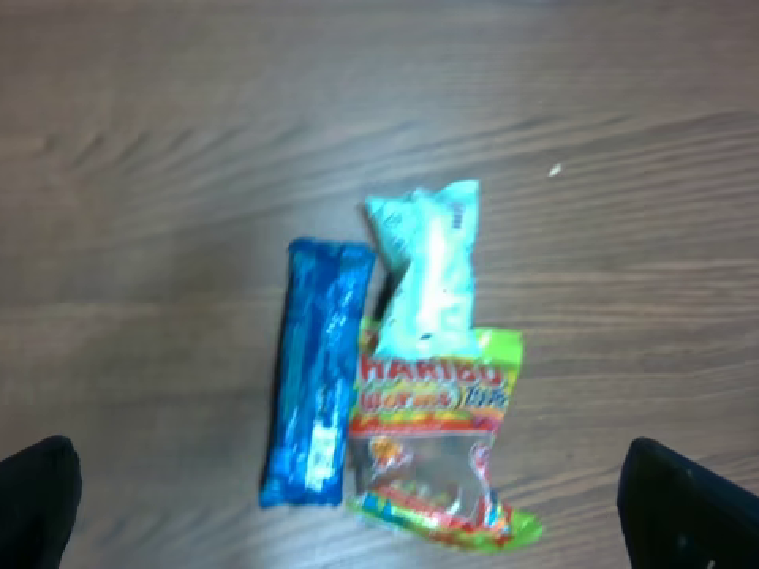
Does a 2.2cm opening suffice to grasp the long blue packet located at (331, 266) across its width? No
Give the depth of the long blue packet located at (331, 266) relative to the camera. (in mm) 365mm or so.
